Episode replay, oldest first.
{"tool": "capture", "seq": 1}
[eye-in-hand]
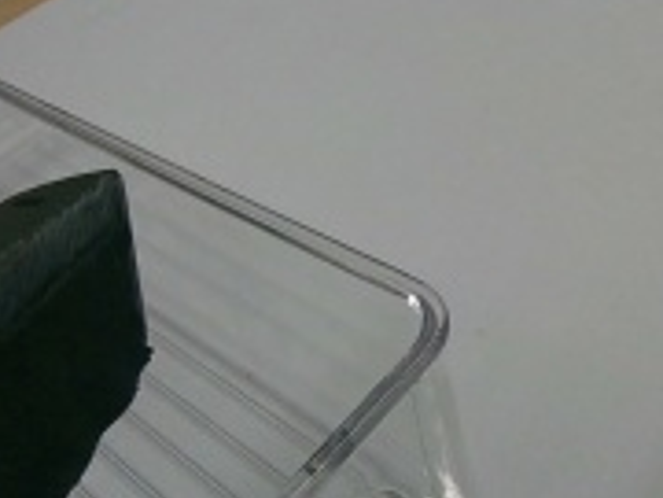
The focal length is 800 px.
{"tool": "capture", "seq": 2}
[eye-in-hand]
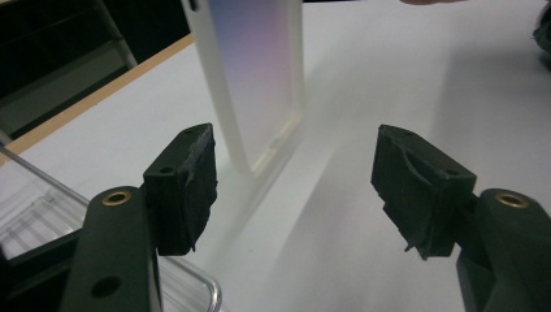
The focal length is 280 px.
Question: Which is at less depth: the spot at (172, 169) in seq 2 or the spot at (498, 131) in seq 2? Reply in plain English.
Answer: When the spot at (172, 169) in seq 2 and the spot at (498, 131) in seq 2 are compared by distance to the camera, the closer is the spot at (172, 169) in seq 2.

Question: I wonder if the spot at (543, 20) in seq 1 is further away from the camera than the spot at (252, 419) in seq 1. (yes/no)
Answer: yes

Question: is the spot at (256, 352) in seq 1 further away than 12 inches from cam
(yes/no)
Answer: no

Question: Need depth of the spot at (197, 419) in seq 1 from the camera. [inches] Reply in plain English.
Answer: The camera is separated from the spot at (197, 419) in seq 1 by 8.3 inches.

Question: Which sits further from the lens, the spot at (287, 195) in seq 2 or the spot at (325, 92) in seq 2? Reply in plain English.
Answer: Depth comparison of the spot at (325, 92) in seq 2 and the spot at (287, 195) in seq 2: the farther is the spot at (325, 92) in seq 2.

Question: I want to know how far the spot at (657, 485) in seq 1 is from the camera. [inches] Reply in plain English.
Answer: The camera's distance to the spot at (657, 485) in seq 1 comes out to 6.4 inches.

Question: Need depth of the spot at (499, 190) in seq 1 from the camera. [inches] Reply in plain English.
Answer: Looking through the camera, the spot at (499, 190) in seq 1 is about 9.5 inches away.

